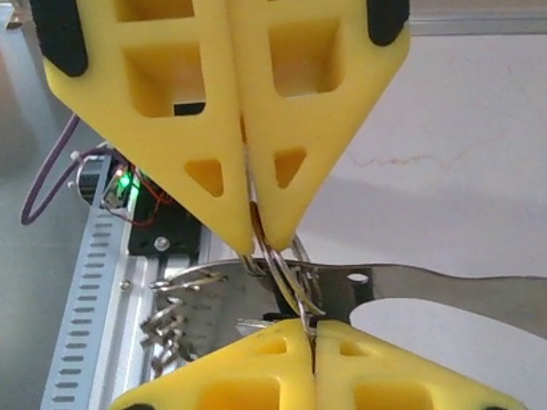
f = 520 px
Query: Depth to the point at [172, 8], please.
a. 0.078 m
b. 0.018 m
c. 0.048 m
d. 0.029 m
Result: a
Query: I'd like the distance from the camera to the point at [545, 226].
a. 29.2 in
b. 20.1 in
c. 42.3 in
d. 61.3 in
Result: b
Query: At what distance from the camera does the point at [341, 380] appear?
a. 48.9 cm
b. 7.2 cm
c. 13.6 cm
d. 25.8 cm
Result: b
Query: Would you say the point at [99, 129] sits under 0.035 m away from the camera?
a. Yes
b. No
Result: b
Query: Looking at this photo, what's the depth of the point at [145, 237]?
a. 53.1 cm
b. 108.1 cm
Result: a
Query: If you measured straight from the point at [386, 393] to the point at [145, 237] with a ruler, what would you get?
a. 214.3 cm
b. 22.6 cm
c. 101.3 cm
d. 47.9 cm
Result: d
